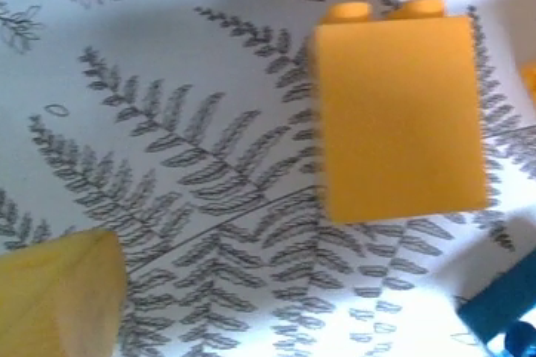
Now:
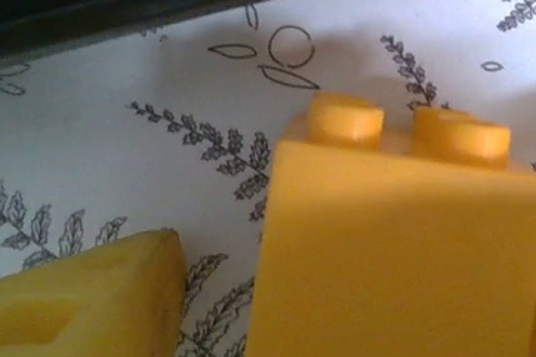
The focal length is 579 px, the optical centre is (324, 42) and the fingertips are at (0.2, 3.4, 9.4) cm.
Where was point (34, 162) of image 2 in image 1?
[128, 46]
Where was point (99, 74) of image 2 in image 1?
out of view
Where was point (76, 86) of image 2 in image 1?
out of view
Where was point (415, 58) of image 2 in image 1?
out of view
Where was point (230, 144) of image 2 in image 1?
[264, 36]
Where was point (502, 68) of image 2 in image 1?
out of view
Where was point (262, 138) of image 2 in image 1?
[286, 32]
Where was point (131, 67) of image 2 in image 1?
out of view
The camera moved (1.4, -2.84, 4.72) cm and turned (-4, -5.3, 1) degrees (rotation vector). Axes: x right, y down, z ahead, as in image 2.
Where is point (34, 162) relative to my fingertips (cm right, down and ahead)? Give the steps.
Same point in image 1: (128, 46)
Lens distortion: small
With the camera's turn undone = (128, 46) rotated by (4, 5.3, -1) degrees = (186, 9)
Shift in y = 9 - 162 = -153 px
Pixels from centre = 9 - 42 = -33 px
Depth = (focal length × move down - pixels from centre × move ahead) / shift = (579 × (-2.84) - (-33) × 4.72) / (-153) = (-1644.36 - (-155.76)) / (-153) = -1488.6 / (-153) = 9.7 cm
Right of the camera = (x - centre x) × depth / focal length = (34 - 324) × 9.7 / 579 = -4.9 cm
Down from the camera = (y - centre y) × depth / focal length = (162 - 42) × 9.7 / 579 = 2.0 cm
From the fingertips = (right, down, depth) - fingertips = (-4.9, 2.0, 9.7) - (0.2, 3.4, 9.4) = (-5.1, -1.4, 0.3) cm
Is that point where the fingertips would close? no
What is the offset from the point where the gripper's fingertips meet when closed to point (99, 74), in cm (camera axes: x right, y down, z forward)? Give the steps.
Same point in image 1: out of view, so can't triangulate
Estimated depth ≈ 9.6 cm
Right of the camera = (x - centre x) × depth / focal length = (99 - 324) × 9.6 / 579 = -3.7 cm
Down from the camera = (y - centre y) × depth / focal length = (74 - 42) × 9.6 / 579 = 0.5 cm
From the fingertips = (right, down, depth) - fingertips = (-3.7, 0.5, 9.6) - (0.2, 3.4, 9.4) = (-3.9, -2.9, 0.2) cm
Is that point where the fingertips would close? no
